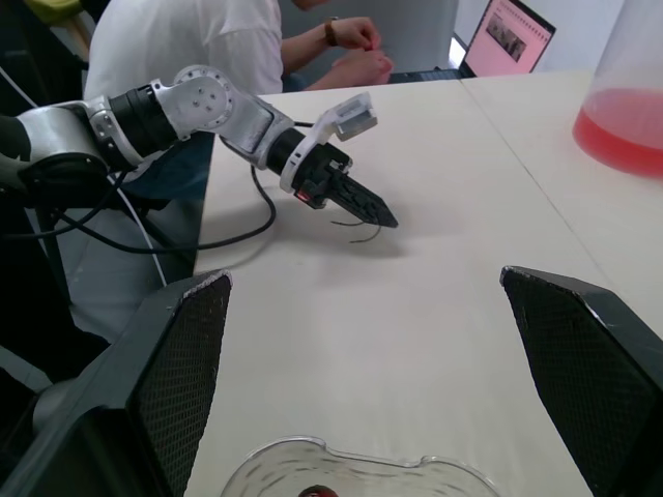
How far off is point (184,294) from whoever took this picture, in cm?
Its depth is about 7.6 centimetres.
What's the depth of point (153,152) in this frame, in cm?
Roughly 36.8 centimetres from the viewpoint.
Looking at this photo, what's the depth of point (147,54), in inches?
Approximately 28.3 inches.
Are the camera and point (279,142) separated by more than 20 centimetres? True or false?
true
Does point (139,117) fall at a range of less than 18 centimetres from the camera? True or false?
false
